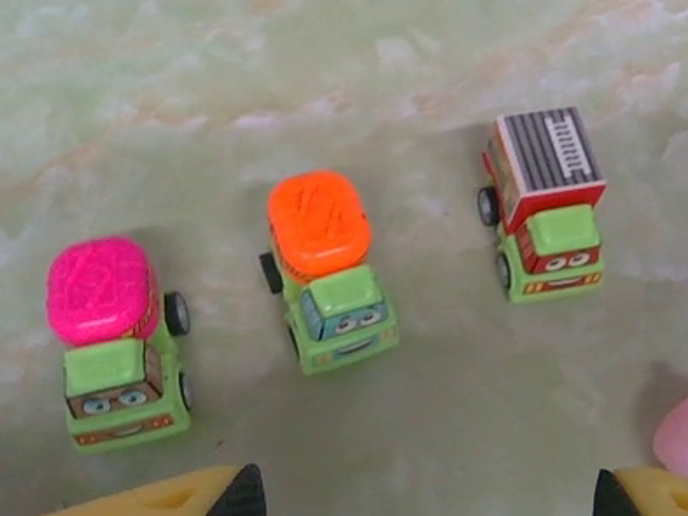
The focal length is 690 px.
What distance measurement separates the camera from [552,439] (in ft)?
0.634

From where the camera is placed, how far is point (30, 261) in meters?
0.224

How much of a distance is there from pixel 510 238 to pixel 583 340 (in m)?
0.039

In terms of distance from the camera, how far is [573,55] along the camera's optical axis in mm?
252

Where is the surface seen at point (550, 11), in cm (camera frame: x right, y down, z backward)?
(8.1, -9.7, -26.1)

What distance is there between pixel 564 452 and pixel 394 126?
0.122 metres

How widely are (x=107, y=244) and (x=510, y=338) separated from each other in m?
0.117

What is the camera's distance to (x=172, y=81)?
0.827 feet

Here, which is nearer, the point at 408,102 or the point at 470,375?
the point at 470,375

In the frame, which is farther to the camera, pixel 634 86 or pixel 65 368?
pixel 634 86

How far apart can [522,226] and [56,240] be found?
0.145m

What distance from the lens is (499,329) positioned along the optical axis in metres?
0.208

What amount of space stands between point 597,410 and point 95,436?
0.139m

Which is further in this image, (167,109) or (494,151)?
(167,109)

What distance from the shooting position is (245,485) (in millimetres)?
88

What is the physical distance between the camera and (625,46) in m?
0.253

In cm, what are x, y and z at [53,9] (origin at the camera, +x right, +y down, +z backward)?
(-10.8, -9.3, -26.8)

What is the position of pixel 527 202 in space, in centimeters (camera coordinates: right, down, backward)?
(5.2, -1.6, -18.9)

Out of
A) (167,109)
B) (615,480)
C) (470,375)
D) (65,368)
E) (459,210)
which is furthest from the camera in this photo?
(167,109)

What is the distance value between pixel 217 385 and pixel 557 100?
15.3cm

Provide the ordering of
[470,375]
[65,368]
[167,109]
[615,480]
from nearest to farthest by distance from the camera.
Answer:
[615,480]
[65,368]
[470,375]
[167,109]

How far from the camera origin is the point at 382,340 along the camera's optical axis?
0.199 meters

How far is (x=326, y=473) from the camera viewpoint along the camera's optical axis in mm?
193
